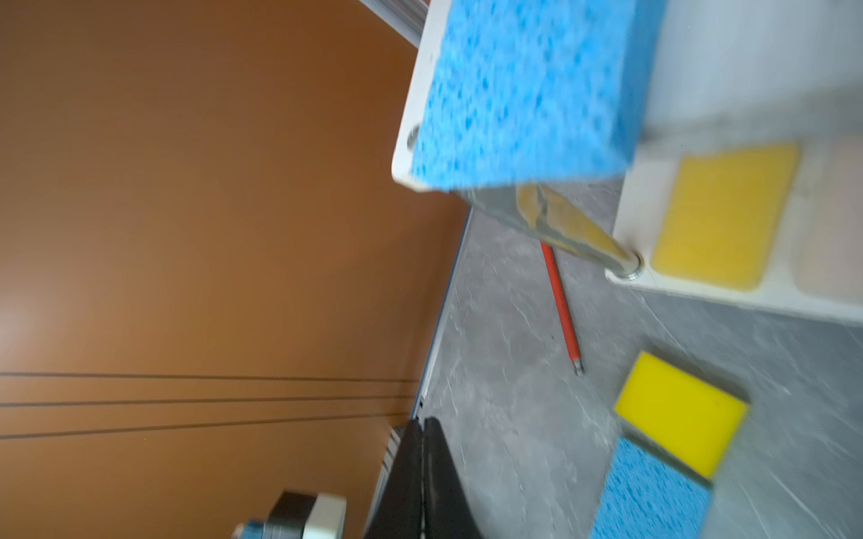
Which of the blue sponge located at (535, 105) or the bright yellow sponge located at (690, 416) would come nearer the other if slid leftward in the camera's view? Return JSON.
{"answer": "the bright yellow sponge"}

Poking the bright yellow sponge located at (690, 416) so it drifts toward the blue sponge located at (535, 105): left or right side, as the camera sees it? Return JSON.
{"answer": "right"}

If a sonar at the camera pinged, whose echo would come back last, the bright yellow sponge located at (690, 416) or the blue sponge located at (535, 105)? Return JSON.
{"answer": "the bright yellow sponge"}

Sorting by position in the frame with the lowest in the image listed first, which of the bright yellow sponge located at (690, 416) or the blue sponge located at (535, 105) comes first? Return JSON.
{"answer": "the bright yellow sponge"}

